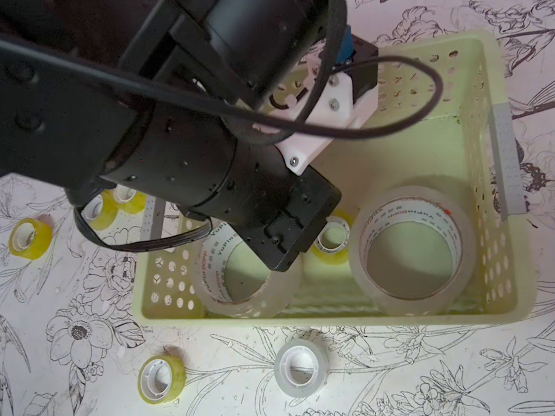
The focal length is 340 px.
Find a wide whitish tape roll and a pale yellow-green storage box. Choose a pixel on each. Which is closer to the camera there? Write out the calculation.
Wide whitish tape roll: pixel (406, 204), depth ≈ 28.5 cm
Pale yellow-green storage box: pixel (446, 154), depth ≈ 32.6 cm
Depths: 28.5 < 32.6
Closer to the camera: wide whitish tape roll
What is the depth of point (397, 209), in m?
0.29
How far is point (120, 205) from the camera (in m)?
0.41
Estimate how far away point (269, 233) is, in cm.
22.8
